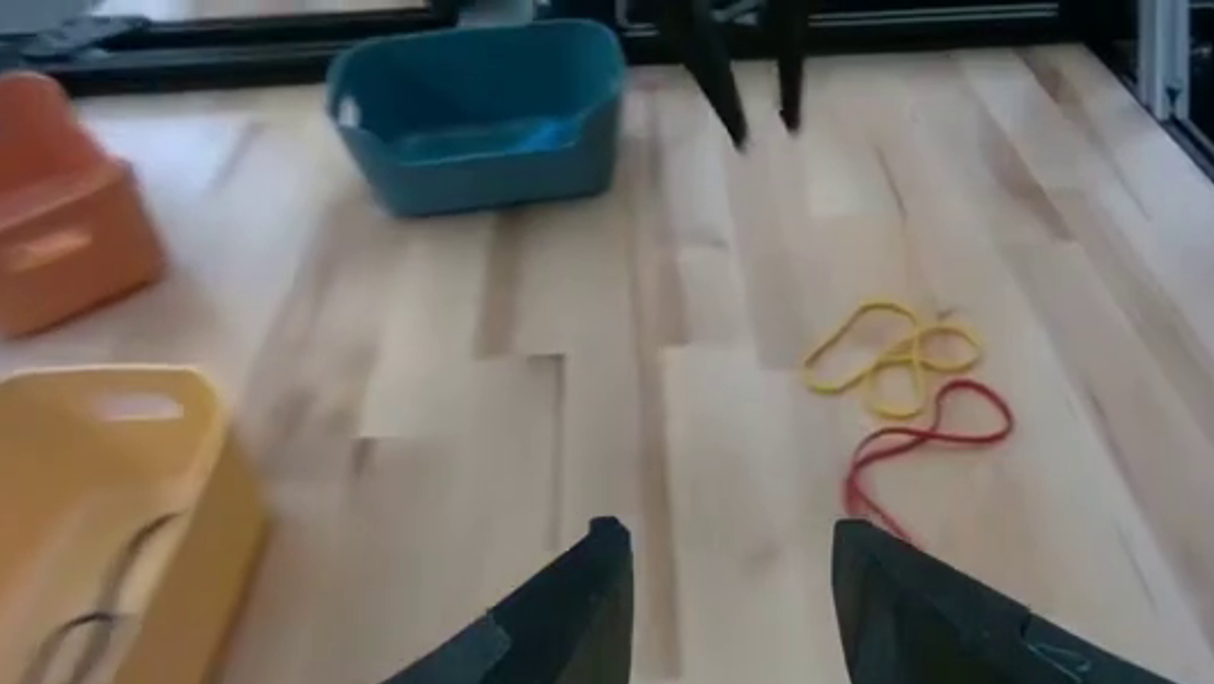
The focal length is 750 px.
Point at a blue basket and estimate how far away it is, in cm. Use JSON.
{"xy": [473, 111], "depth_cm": 45.3}
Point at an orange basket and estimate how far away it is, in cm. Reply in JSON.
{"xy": [42, 232], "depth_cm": 32.9}
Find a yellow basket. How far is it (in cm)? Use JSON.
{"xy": [106, 483], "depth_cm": 29.1}
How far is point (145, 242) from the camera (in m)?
0.37
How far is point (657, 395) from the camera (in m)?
0.32
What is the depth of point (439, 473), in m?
0.30
